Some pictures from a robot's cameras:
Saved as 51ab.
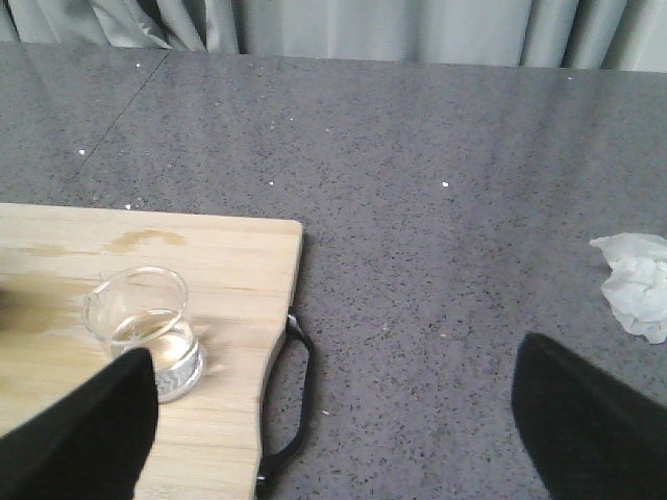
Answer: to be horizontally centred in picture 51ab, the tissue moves left.
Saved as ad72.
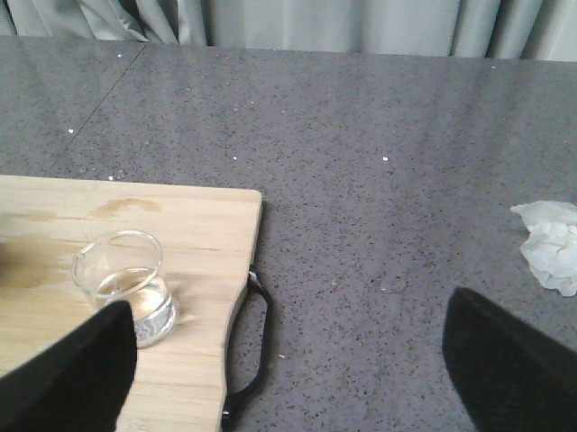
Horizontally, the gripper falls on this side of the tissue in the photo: left
